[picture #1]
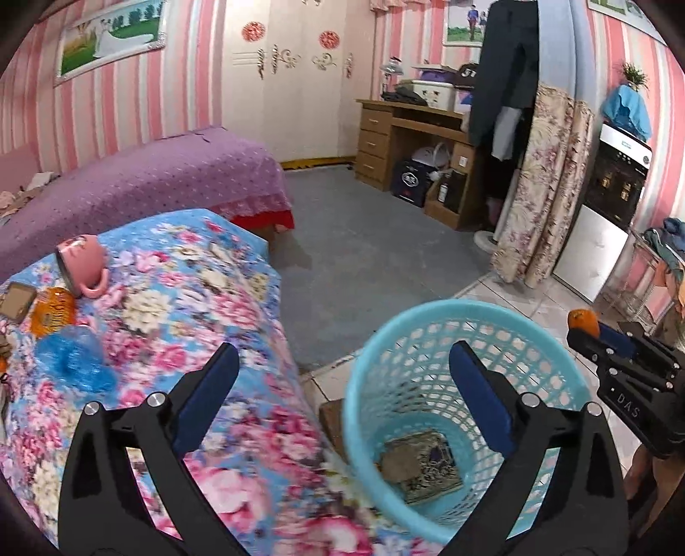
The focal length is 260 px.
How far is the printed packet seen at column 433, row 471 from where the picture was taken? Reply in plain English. That's 28.9 centimetres.
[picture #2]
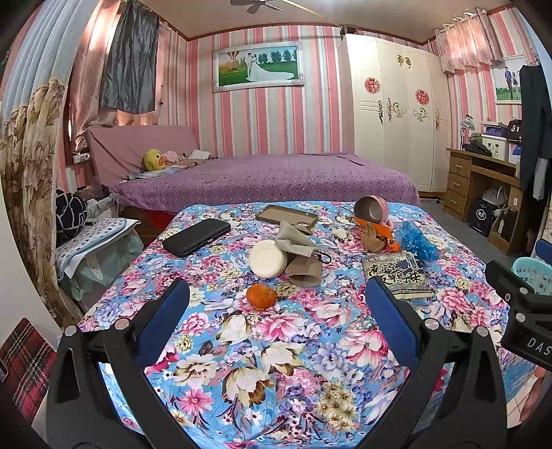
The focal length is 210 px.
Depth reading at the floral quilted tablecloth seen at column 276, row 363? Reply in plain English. 18.2 centimetres from the camera.
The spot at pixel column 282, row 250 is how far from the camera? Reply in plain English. Close to 31.8 centimetres.
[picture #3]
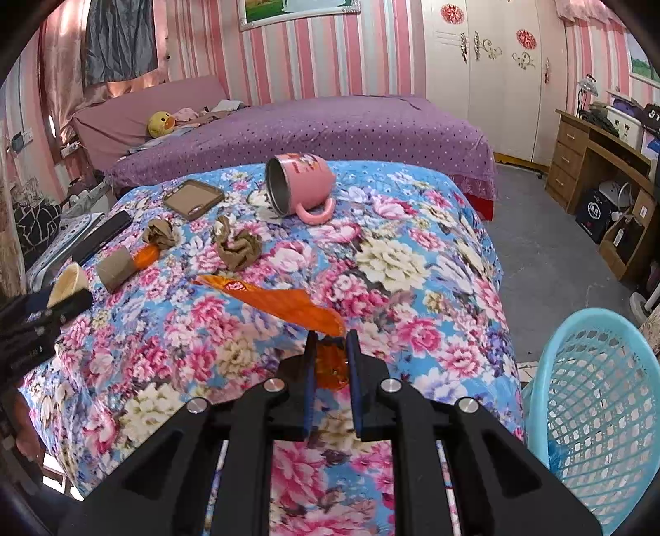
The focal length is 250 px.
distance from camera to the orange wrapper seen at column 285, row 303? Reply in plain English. 12.6 centimetres from the camera.
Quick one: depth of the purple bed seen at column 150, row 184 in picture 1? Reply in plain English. Maybe 72.6 centimetres.
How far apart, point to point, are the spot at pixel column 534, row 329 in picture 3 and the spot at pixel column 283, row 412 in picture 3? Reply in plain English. Approximately 97.3 centimetres.
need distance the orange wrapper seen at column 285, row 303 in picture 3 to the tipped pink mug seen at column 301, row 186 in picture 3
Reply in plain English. Best guess: 18.7 centimetres.
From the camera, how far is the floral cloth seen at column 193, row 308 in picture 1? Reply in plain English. Its depth is about 23.2 centimetres.
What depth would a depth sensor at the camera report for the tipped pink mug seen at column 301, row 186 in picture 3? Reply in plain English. Estimated at 27.5 centimetres.
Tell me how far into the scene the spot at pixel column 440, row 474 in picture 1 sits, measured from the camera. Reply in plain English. The depth is 28.4 centimetres.
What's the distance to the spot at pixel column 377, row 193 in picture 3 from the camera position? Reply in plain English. Around 32.4 centimetres.
